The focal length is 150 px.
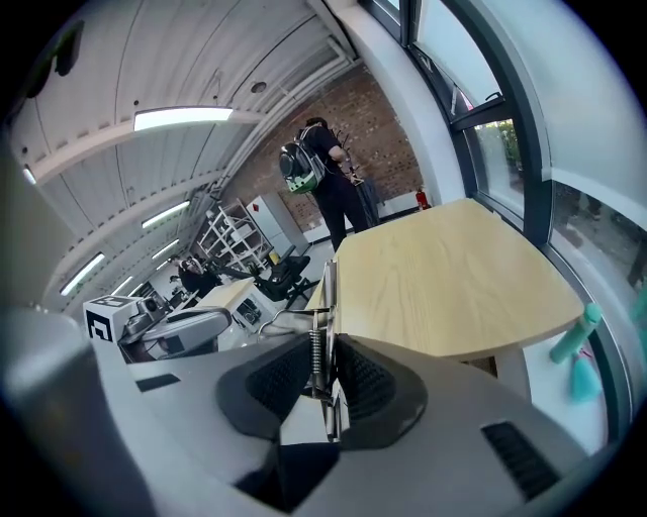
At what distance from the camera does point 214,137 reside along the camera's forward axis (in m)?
2.006

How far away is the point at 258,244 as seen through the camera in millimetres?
4086

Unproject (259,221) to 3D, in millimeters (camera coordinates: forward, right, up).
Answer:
(3070, -1389, 756)

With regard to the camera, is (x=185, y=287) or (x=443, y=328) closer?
(x=443, y=328)

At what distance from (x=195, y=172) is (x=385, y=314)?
417.7cm

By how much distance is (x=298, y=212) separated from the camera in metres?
3.311

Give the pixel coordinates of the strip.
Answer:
(326, 304)

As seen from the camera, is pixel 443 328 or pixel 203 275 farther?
pixel 203 275

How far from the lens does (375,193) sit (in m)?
2.364

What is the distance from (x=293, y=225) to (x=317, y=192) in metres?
2.040

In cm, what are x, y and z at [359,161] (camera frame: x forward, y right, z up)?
(232.5, 59.3, 163.9)

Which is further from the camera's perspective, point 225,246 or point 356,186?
point 225,246

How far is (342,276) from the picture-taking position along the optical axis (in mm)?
519

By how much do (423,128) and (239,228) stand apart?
13.352ft

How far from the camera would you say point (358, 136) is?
6.884 feet

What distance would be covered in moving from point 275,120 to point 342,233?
248.0cm

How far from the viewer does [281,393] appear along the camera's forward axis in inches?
2.81

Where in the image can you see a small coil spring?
(314, 356)

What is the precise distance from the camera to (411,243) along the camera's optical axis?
0.458 metres
